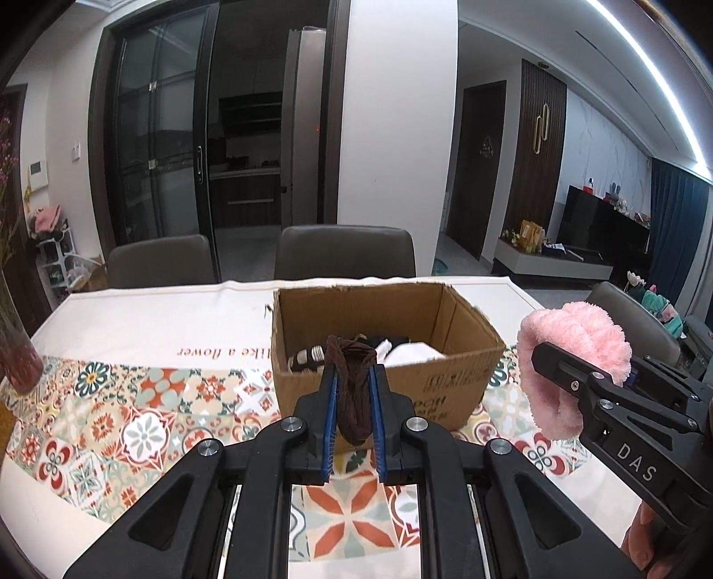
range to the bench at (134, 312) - 0.51 m
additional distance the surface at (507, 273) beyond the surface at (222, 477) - 2.30 m
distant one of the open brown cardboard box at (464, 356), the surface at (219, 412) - the surface at (219, 412)
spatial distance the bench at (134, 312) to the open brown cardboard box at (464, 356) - 0.69 m
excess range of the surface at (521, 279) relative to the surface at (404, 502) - 2.04 m
